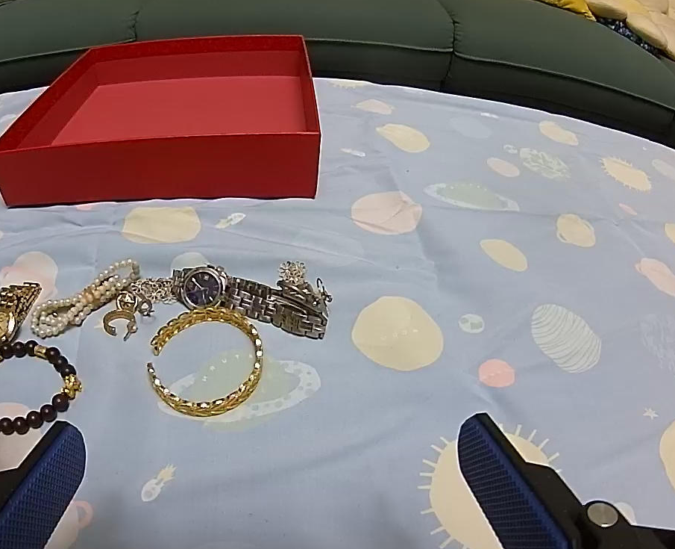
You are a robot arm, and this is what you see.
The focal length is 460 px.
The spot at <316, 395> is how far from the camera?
204 millimetres

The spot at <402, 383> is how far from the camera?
212 millimetres

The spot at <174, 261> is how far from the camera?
252 millimetres

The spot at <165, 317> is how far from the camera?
226 millimetres

